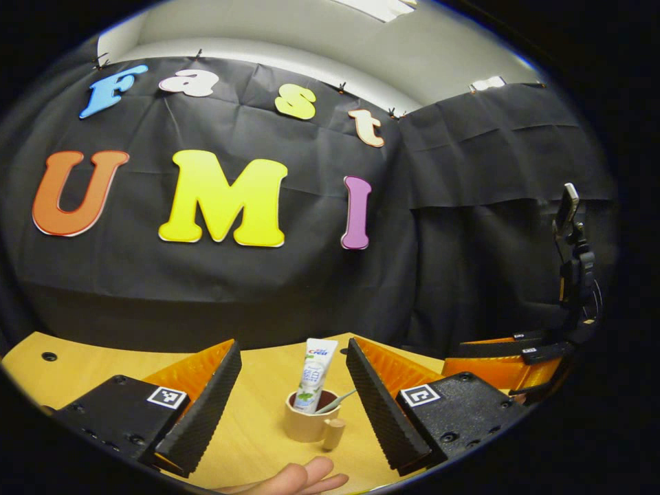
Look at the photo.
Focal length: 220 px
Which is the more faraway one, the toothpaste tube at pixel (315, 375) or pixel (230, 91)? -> I think pixel (230, 91).
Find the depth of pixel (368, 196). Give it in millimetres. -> Estimated at 869 mm.
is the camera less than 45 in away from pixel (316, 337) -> Yes.
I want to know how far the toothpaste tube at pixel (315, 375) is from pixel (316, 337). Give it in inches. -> Around 17.8 in.
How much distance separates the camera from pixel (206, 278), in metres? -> 0.465 m or so.
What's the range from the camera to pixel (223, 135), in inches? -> It's roughly 20.6 in from the lens.
